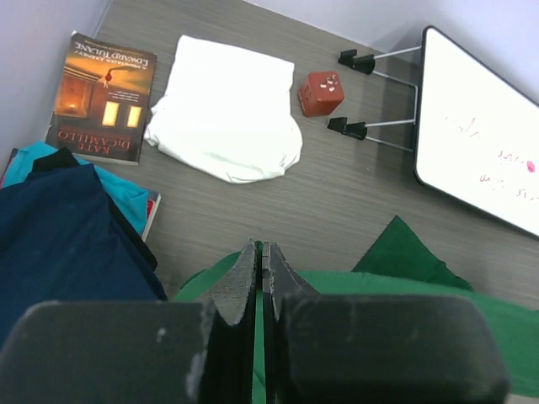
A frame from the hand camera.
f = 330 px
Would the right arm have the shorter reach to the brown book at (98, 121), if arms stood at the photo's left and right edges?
No.
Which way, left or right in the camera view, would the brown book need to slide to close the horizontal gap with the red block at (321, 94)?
Right.
